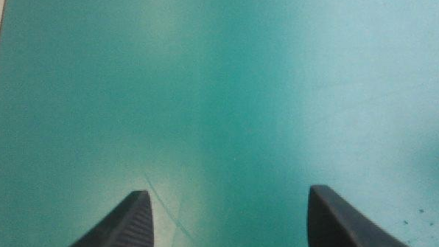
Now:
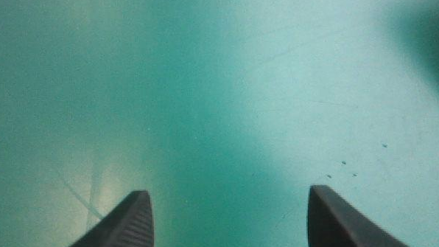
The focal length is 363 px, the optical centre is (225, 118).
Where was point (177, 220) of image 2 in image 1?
[253, 245]
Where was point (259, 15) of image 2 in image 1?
[345, 64]
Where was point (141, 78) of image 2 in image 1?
[231, 112]
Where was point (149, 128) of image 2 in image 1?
[235, 157]
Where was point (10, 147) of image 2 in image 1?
[116, 161]
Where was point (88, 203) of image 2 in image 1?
[175, 218]
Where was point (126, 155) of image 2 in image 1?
[212, 179]
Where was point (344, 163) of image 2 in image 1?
[421, 211]
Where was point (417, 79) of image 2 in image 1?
out of view
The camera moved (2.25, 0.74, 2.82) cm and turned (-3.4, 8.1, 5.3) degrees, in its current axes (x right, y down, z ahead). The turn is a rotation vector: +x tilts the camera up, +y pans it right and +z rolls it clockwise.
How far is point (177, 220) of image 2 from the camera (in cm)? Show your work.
In image 1: (253, 245)
Lens distortion: small
With the camera's turn undone = (253, 245) rotated by (3.4, -8.1, -5.3) degrees = (212, 220)
Parallax in x = 212 - 177 = 35 px
Pixels from centre = 212 - 225 = -13 px
Depth = (focal length * move right - pixels from centre * move ahead) / parallax = (363 * 2.25 - (-13) * 2.82) / 35 = (816.75 - (-36.66)) / 35 = 853.41 / 35 = 24.4 cm
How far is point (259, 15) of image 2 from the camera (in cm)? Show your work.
In image 1: (345, 64)
Lens distortion: small
With the camera's turn undone = (345, 64) rotated by (3.4, -8.1, -5.3) degrees = (285, 36)
Parallax in x = 285 - 259 = 26 px
Pixels from centre = 285 - 225 = 60 px
Depth = (focal length * move right - pixels from centre * move ahead) / parallax = (363 * 2.25 - 60 * 2.82) / 26 = (816.75 - 169.2) / 26 = 647.55 / 26 = 24.9 cm
